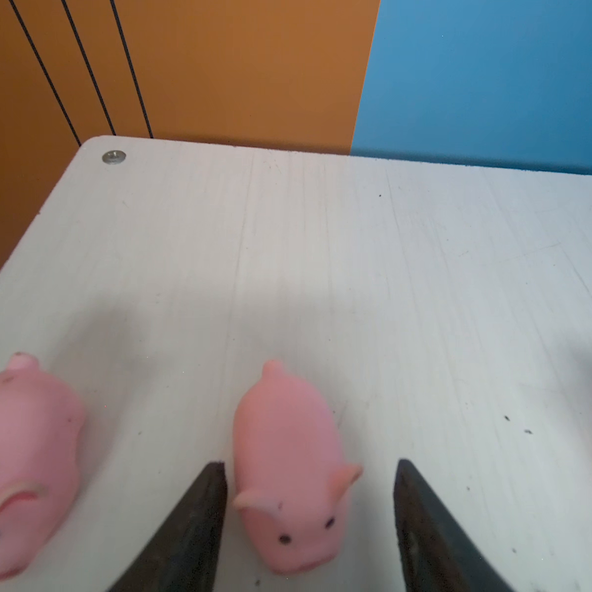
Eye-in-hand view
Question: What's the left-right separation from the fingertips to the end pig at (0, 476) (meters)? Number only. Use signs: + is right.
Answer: -0.071

